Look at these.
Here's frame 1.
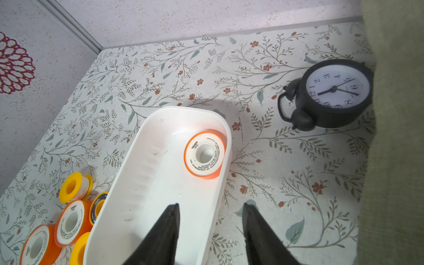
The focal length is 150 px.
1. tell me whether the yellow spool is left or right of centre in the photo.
left
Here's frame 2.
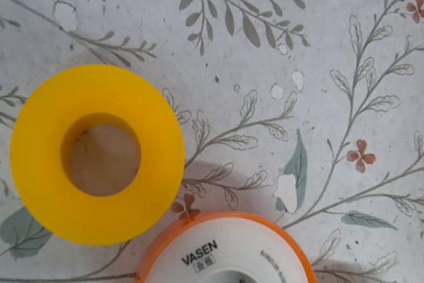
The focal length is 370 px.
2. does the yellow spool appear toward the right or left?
left
